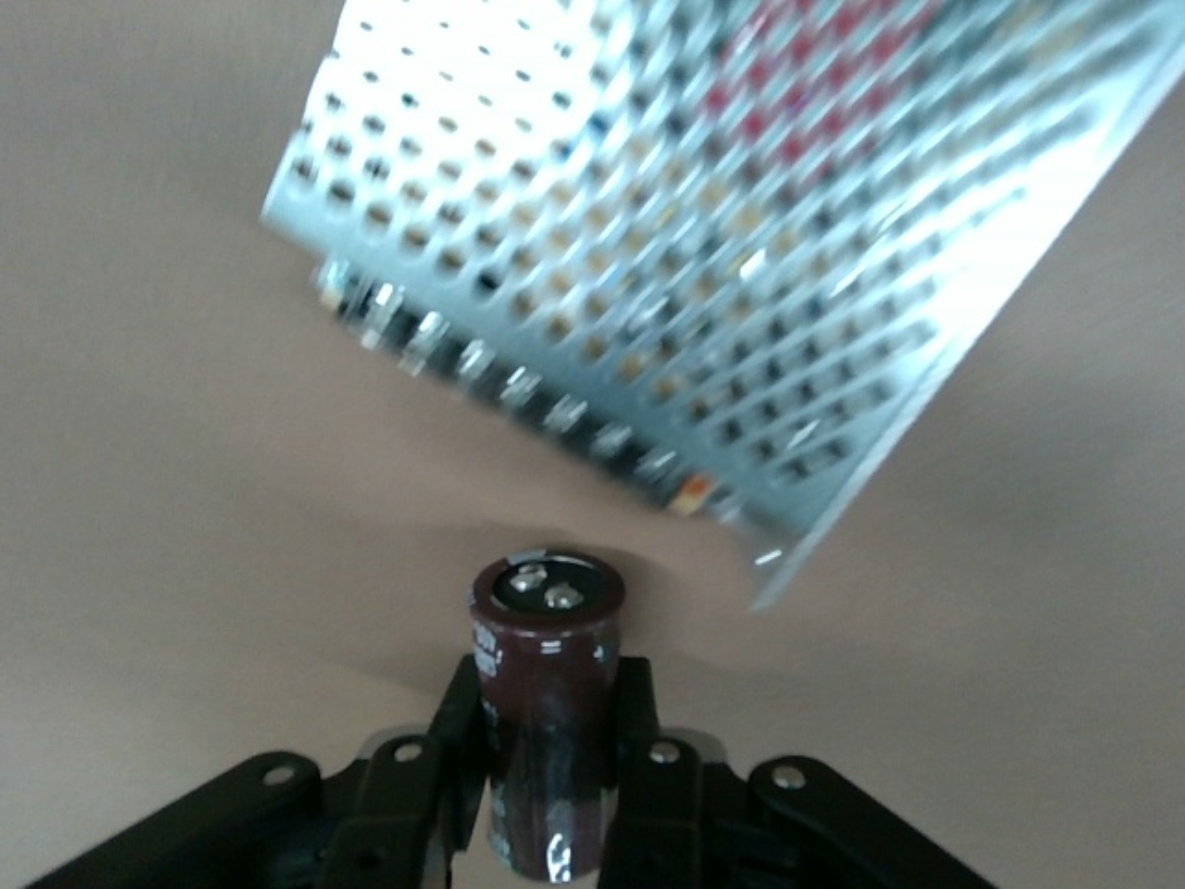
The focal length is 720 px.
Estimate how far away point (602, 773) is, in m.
0.144
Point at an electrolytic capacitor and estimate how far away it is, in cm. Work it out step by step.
Position in the image: (545, 713)
Endpoints: (483, 712), (611, 719)
Apparent size = sqrt((611 - 483)^2 + (719 - 712)^2) = 128 px
Actual size: about 2.5 cm
Depth = focal length * actual size / apparent size = 720 * 2.5 / 128 = 14.1 cm
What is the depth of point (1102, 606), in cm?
15.5
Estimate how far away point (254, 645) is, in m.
0.169
